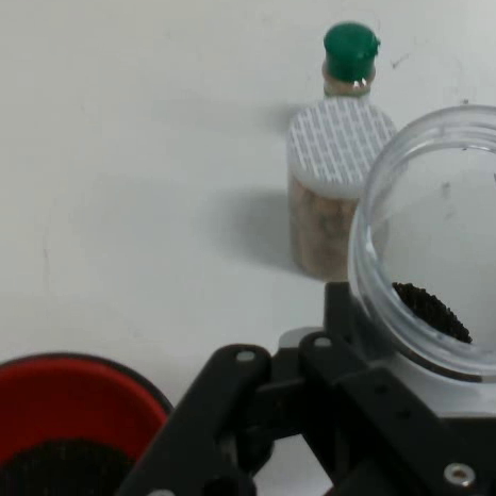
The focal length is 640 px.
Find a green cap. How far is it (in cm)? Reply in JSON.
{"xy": [351, 44], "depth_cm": 42.9}
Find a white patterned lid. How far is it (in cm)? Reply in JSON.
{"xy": [339, 134], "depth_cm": 36.3}
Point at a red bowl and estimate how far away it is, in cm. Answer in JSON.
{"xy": [55, 395], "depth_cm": 35.6}
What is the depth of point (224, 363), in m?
0.14
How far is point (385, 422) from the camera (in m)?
0.11
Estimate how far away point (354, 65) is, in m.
0.43
